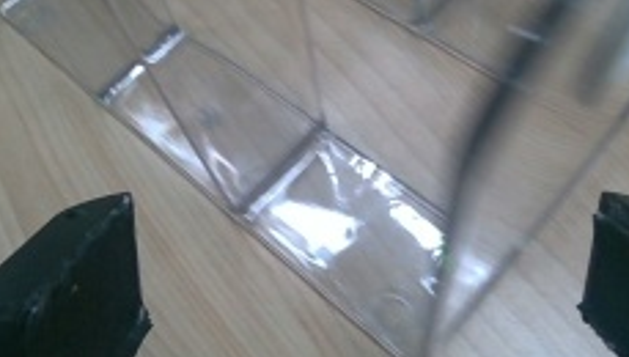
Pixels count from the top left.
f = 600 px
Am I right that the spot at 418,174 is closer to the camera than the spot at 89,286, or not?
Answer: no
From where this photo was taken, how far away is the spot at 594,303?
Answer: 9.3 cm
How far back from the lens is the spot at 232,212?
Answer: 21.0 cm
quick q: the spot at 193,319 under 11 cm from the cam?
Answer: no
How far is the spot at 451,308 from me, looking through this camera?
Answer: 18.4 cm
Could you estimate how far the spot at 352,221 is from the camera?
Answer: 20.2 cm
